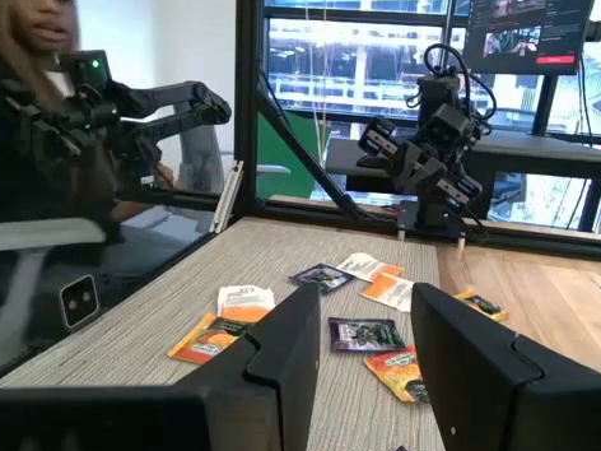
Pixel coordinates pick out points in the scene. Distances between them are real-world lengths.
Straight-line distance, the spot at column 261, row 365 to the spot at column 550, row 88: 166.3 cm.
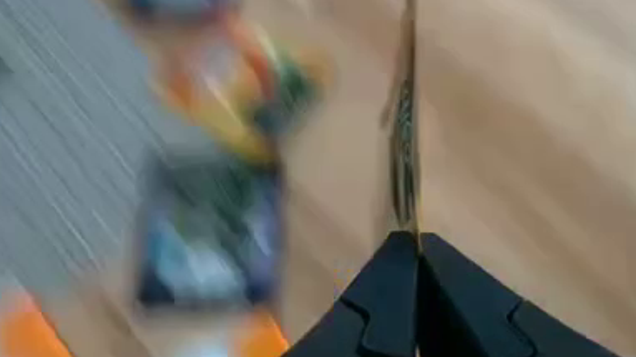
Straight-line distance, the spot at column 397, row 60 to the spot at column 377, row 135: 4.7 cm.
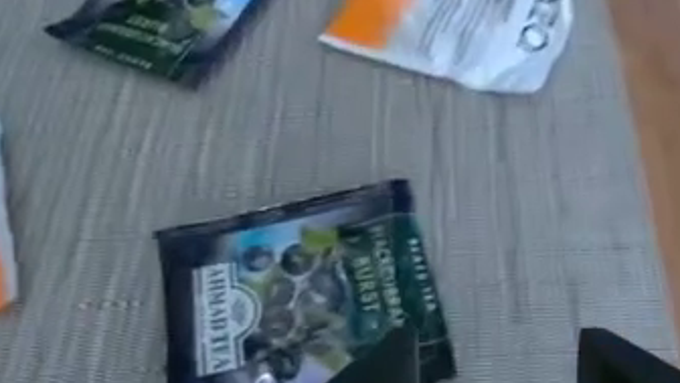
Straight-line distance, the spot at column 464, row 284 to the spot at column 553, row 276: 2.5 cm.
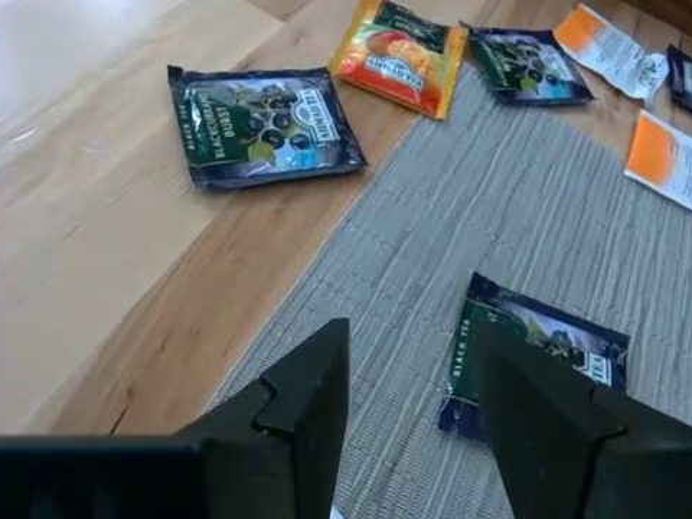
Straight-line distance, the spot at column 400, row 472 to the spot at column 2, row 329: 13.4 cm.
